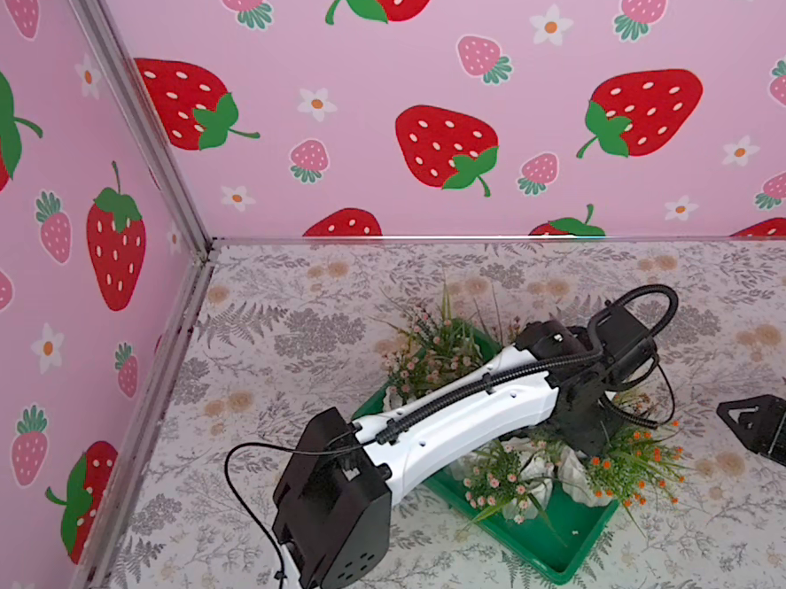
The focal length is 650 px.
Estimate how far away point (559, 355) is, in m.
0.59
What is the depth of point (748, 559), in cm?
86.2
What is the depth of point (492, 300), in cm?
116.0
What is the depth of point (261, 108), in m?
1.06
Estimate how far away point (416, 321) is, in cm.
94.0
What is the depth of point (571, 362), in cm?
58.9
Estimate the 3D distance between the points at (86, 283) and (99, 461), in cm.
26.1
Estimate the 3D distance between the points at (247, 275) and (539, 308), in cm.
53.6
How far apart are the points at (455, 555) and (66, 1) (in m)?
0.92
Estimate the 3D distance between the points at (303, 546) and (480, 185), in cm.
79.4
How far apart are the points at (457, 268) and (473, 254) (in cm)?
4.6
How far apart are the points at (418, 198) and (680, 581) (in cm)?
75.5
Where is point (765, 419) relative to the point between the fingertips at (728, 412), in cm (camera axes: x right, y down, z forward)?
0.6, -0.7, -8.7
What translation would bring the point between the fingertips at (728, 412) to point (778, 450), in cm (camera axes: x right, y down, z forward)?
1.3, 2.4, -10.4
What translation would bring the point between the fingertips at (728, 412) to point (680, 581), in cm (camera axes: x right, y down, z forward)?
-4.5, 22.9, 4.5
